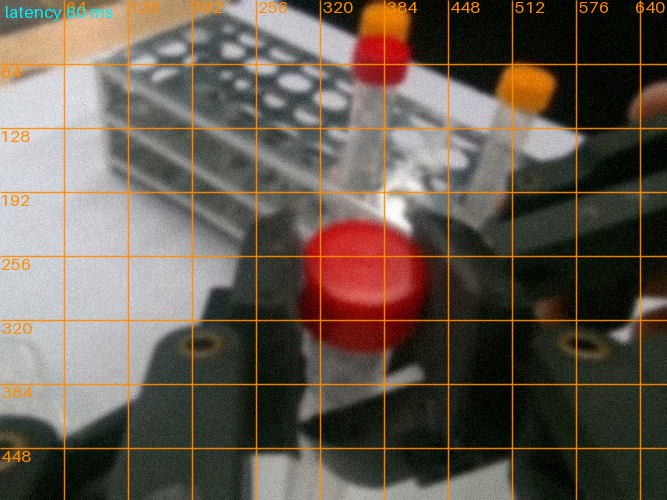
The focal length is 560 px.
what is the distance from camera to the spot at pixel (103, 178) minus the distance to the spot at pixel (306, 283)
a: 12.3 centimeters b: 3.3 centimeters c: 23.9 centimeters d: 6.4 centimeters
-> c
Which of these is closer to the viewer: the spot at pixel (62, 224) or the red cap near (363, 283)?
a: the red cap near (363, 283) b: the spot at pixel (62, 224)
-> a
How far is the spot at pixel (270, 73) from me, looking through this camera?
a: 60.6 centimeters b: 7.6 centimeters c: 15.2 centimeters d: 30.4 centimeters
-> d
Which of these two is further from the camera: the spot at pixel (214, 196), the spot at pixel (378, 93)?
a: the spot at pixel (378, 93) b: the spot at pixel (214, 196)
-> b
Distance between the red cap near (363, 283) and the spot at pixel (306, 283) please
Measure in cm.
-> 0.9 centimeters
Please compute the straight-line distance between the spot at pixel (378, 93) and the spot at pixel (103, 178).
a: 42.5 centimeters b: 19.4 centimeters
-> b
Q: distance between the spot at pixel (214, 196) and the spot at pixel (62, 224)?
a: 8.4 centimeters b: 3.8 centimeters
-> a
